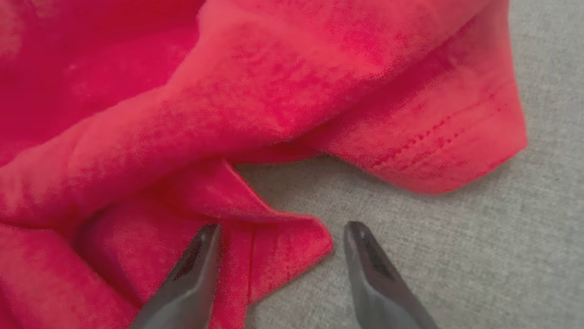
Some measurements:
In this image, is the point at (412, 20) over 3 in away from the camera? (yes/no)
Yes

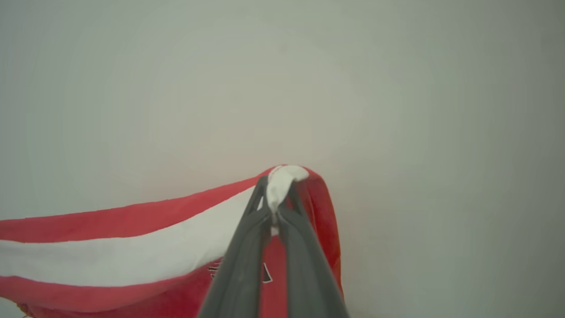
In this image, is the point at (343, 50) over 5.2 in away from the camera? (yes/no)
Yes

